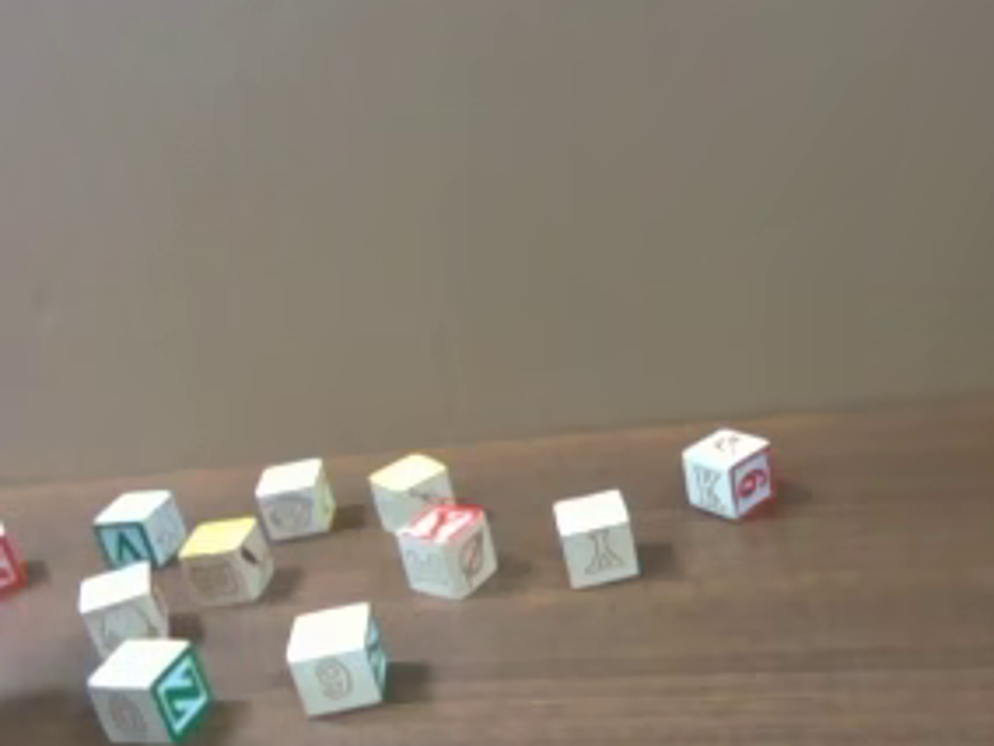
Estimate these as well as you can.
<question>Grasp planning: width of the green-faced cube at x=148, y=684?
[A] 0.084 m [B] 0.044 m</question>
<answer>B</answer>
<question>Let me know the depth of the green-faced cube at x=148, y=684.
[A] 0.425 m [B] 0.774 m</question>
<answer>A</answer>
